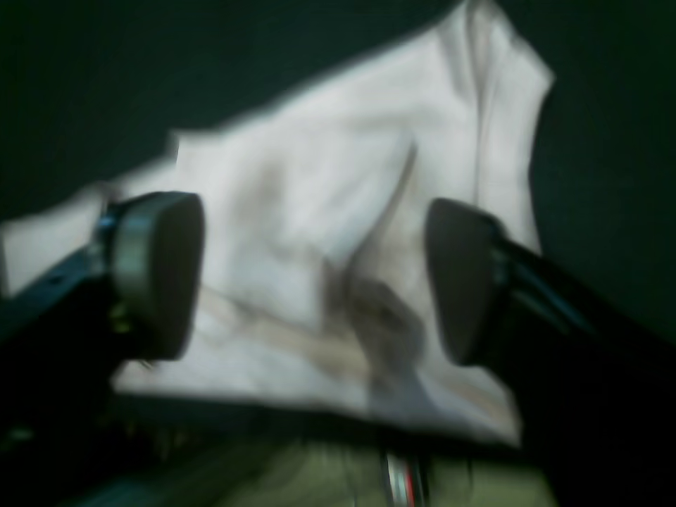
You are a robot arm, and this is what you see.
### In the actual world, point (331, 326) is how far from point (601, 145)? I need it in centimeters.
15.7 centimeters

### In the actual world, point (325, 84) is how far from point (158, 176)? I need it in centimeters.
15.6 centimeters

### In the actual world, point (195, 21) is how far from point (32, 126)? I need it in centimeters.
24.6 centimeters

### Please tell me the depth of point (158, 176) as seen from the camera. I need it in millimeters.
298 millimeters

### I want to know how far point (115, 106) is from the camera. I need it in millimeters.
323 millimeters

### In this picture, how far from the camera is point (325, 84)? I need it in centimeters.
23.3 centimeters

